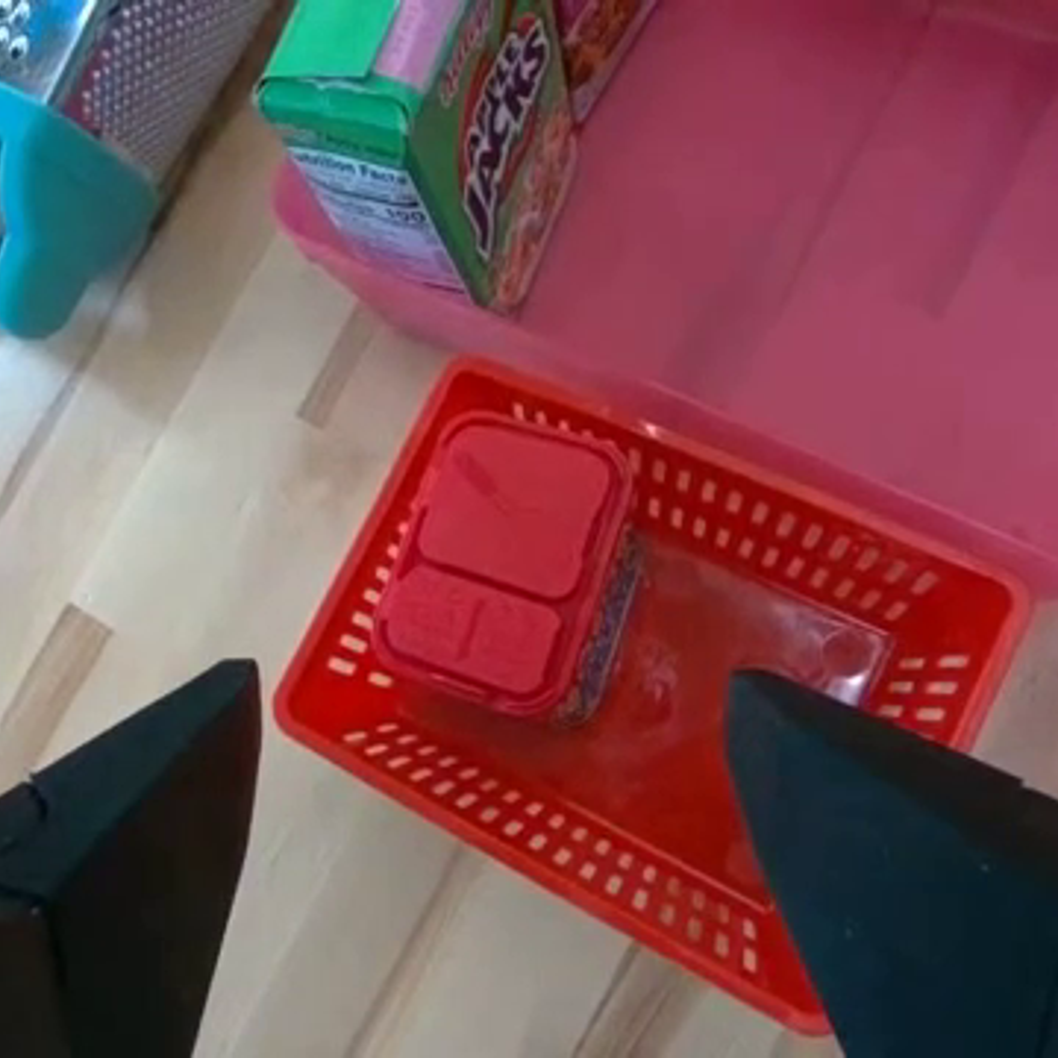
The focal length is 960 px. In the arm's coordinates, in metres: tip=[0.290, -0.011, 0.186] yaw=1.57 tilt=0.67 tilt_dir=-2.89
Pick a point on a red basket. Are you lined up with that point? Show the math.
Red basket: pixel (598, 806)
Where the gripper would land if it went straight down: (566, 779)
Error right in the picture ≈ 0.009 m
Error up in the picture ≈ -0.008 m
Picture right, in the arm's axes = (cos(yaw), sin(yaw)) = (cos(1.57), sin(1.57)) = (0.001, 1.000)
Picture up, in the arm's axes = (-sin(yaw), cos(yaw)) = (-1.000, 0.001)
Move = error right × picture right + error up × picture up = 0.009 × (0.001, 1.000) + (-0.008) × (-1.000, 0.001) = (0.008, 0.009) m
Goal = tip + move = (0.290, -0.011) + (0.008, 0.009) = (0.298, -0.002) m
Distance to move = √(0.008² + 0.009²) = 0.012 m
Lined up (within 0.02 m)? 0.012 < 0.02, so yes
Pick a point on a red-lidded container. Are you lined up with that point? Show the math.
Red-lidded container: pixel (495, 612)
Where the gripper would land if it went straight down: (566, 779)
Error right in the picture ≈ -0.011 m
Error up in the picture ≈ 0.033 m
Picture right, in the arm's axes = (cos(yaw), sin(yaw)) = (cos(1.57), sin(1.57)) = (0.001, 1.000)
Picture up, in the arm's axes = (-sin(yaw), cos(yaw)) = (-1.000, 0.001)
Move = error right × picture right + error up × picture up = -0.011 × (0.001, 1.000) + 0.033 × (-1.000, 0.001) = (-0.033, -0.011) m
Goal = tip + move = (0.290, -0.011) + (-0.033, -0.011) = (0.257, -0.022) m
Distance to move = √((-0.033)² + (-0.011)²) = 0.035 m
Lined up (within 0.02 m)? 0.035 ≥ 0.02, so no
